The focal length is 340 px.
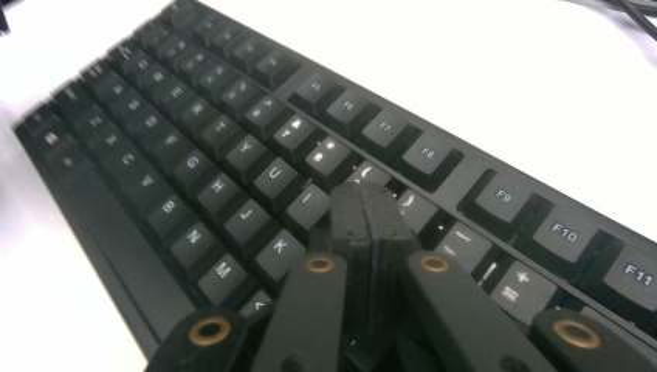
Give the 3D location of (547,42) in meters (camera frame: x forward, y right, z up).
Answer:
(0.156, 0.103, 0.068)

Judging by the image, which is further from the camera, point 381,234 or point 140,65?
point 140,65

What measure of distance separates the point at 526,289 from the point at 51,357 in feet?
0.557

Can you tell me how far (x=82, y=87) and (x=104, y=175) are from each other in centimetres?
6.9

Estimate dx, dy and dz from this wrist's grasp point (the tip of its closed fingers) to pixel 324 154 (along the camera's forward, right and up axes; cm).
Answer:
(1.6, -1.0, 2.1)

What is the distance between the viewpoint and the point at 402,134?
126mm

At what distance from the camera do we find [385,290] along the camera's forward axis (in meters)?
0.078

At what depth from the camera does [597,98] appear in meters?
0.137

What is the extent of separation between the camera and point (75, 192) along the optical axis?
151 mm

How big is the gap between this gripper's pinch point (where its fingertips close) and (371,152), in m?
0.028

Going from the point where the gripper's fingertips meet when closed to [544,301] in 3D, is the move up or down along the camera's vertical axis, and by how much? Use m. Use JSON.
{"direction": "down", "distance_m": 0.023}

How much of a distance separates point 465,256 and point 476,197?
0.020 meters

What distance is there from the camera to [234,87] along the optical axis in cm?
15.6

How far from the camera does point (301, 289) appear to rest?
0.202ft

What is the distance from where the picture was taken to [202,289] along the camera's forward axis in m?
0.113

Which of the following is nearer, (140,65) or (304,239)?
(304,239)

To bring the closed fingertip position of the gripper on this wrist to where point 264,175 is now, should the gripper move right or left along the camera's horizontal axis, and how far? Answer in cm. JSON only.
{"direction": "left", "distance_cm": 3.3}

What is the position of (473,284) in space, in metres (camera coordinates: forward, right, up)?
(0.063, 0.027, -0.018)

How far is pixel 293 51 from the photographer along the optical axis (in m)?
0.164

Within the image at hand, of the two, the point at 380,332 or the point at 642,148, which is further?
the point at 642,148

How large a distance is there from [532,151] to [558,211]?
0.040m

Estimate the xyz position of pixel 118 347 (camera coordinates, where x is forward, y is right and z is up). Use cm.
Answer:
(12.5, -7.8, -6.0)

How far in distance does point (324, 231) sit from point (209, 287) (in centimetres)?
5.1

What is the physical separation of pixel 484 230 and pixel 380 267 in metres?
0.047

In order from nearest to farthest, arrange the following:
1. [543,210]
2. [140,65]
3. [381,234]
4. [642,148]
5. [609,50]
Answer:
[381,234]
[543,210]
[642,148]
[609,50]
[140,65]

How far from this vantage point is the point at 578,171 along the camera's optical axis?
0.124m

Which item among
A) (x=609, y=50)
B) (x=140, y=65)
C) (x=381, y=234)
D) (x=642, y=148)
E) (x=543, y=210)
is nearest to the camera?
(x=381, y=234)
